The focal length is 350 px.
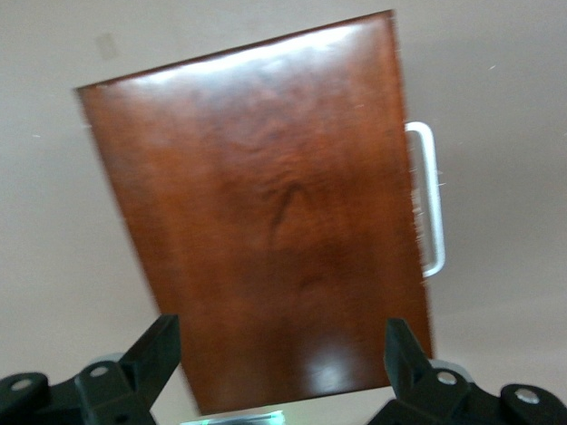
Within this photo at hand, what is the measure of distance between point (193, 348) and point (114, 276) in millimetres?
278

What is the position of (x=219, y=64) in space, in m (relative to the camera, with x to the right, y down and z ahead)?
(-0.049, -0.114, 0.272)

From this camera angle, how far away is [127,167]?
0.976 feet

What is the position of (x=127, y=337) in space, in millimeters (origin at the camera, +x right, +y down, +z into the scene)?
(-265, 213, 594)

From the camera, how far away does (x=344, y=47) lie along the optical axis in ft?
0.87

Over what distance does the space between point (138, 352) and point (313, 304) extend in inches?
8.88

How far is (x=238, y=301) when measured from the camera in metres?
0.33

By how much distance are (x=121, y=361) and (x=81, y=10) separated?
1.622 ft

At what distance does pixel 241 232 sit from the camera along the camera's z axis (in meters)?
0.31

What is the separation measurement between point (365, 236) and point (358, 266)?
0.097 ft

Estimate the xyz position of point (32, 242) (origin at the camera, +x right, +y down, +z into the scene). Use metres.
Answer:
(-0.392, 0.047, 0.546)

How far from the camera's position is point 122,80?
0.28 m

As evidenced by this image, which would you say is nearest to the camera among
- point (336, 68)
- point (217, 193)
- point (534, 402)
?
point (534, 402)

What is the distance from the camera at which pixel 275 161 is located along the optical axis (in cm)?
29.2

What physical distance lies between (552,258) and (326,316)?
1.374 feet

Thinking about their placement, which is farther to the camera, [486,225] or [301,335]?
[486,225]

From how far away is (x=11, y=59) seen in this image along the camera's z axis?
468 millimetres

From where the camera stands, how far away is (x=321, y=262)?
318mm

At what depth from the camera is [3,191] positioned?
1.716 feet

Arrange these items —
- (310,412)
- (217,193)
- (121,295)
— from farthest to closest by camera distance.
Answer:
1. (310,412)
2. (121,295)
3. (217,193)

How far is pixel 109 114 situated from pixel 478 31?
0.44 metres

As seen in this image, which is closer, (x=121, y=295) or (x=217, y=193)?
(x=217, y=193)

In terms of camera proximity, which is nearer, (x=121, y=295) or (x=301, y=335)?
(x=301, y=335)
